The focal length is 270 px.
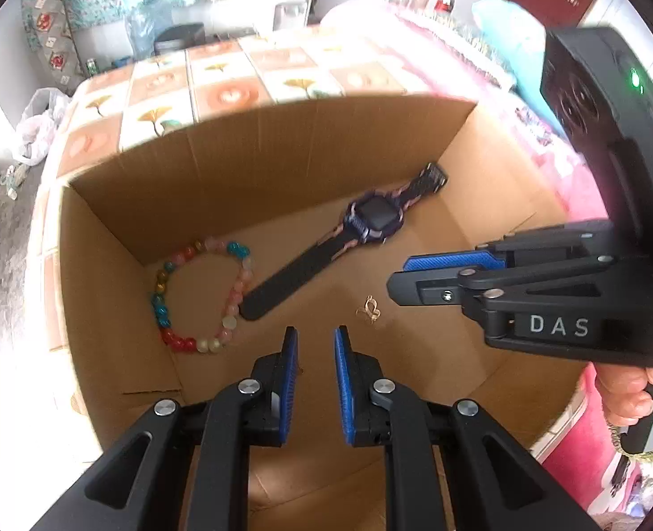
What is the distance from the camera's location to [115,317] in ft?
0.361

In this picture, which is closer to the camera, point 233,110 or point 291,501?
point 233,110

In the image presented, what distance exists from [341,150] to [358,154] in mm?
19

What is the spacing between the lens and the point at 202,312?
184mm

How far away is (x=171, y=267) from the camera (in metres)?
0.189

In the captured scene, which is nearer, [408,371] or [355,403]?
[355,403]

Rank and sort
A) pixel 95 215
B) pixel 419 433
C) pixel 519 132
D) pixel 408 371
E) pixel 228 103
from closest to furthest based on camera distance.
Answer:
pixel 419 433 < pixel 95 215 < pixel 408 371 < pixel 228 103 < pixel 519 132

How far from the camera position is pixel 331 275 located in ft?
0.708

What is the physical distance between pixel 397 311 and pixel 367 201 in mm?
96

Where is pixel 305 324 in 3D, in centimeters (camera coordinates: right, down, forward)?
(-1.6, 4.3, 19.7)

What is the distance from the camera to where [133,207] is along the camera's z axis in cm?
13.1

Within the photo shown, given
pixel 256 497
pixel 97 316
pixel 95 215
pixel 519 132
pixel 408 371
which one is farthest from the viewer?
pixel 519 132

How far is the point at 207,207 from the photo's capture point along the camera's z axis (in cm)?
17.0

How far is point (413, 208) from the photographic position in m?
0.259

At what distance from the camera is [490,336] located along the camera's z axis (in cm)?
7.3

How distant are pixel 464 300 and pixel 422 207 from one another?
0.186 metres

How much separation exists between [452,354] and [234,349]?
0.587ft

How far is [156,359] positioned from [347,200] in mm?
203

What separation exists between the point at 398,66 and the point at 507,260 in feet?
1.321

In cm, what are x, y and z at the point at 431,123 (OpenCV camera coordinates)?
(8.7, -11.6, 19.2)

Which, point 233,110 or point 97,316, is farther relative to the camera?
point 233,110

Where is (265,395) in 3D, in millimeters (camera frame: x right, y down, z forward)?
(-18, 39, 75)

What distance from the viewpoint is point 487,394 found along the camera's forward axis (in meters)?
0.181
